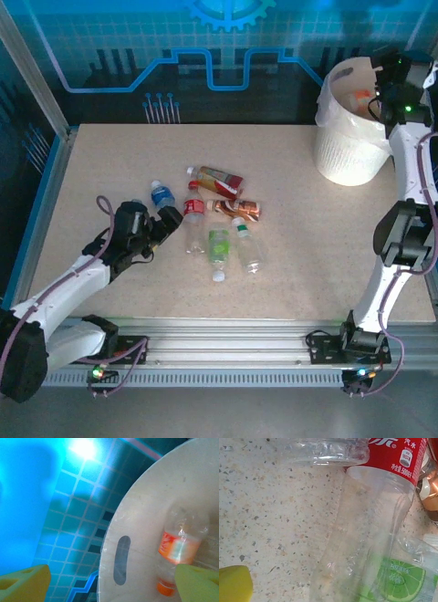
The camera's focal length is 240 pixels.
Which direction, left or right, aligns the end effector with the green bottle located at column 403, row 590?
right
Depth of the cola bottle located at column 375, row 499 from the viewer (cm)? A rough figure will do. Leave out the unit.
18
How far ahead of the fingertips is the green bottle located at column 403, row 590, measured along the gripper's pointing direction (cm)? A rough figure will do. Leave out the unit.
8
Are you pointing at the cola bottle located at column 375, row 499 closely enough that the miss is under 3.7 cm?
yep
